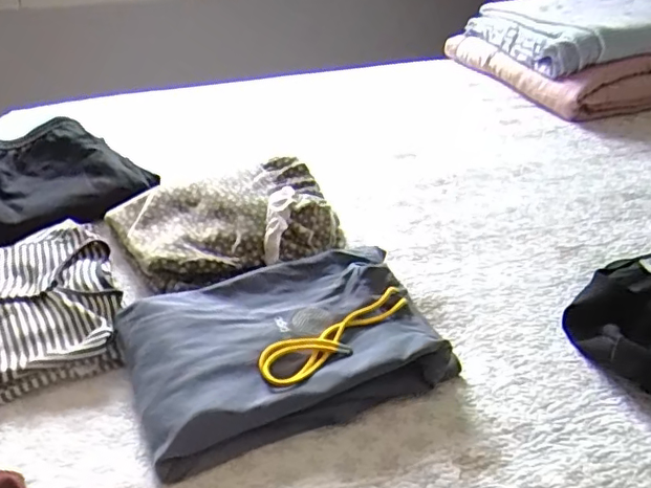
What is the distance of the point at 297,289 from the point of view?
29.00 inches

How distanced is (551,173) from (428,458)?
0.70 meters

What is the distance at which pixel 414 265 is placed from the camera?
84.7 centimetres

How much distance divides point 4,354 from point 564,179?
35.98 inches

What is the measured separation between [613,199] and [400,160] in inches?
15.30

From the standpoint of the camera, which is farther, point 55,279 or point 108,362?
point 55,279

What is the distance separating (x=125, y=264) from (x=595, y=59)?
1.07m

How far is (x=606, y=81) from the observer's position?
4.364 feet

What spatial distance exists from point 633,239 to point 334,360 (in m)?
0.57

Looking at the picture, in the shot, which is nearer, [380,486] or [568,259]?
[380,486]

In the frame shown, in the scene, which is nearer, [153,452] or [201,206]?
[153,452]

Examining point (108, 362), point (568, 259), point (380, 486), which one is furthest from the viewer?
point (568, 259)

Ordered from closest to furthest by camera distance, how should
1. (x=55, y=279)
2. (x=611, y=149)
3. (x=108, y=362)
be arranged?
1. (x=108, y=362)
2. (x=55, y=279)
3. (x=611, y=149)

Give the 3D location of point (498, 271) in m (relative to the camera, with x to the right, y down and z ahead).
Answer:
(0.244, 0.039, 0.846)

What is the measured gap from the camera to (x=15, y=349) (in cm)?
69.1

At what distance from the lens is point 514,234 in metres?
0.93

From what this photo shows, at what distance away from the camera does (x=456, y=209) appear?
98.0cm

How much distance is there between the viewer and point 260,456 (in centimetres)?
58.0

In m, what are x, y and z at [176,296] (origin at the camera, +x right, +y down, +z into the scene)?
(-0.173, 0.062, 0.715)

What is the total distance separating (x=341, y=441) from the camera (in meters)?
0.59

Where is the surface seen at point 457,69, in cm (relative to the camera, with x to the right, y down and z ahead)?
(34.4, -45.5, 156.6)

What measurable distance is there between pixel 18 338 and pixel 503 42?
1.30m

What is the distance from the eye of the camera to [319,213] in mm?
828
